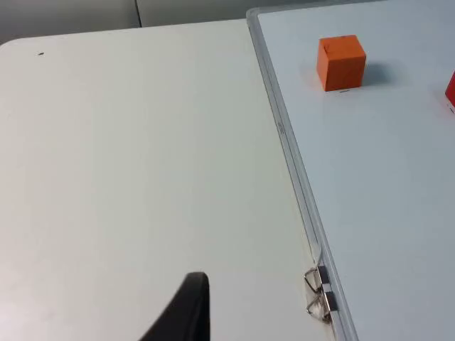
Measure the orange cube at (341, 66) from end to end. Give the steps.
Physical span ≈ 7.1 cm
Endpoints: (338, 36), (344, 89)
Span in the image = sqrt((344 - 338)^2 + (89 - 36)^2) = 53 px
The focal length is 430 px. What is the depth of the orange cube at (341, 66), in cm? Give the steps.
Distance from the camera = focal length * physical span / span in the image = 430 * 7.1 / 53 = 57.6 cm
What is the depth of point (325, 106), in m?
0.584
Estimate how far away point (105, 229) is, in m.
0.475
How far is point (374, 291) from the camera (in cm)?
41.1
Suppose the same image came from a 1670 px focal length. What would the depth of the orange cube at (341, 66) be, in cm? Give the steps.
Distance from the camera = focal length * physical span / span in the image = 1670 * 7.1 / 53 = 223.7 cm
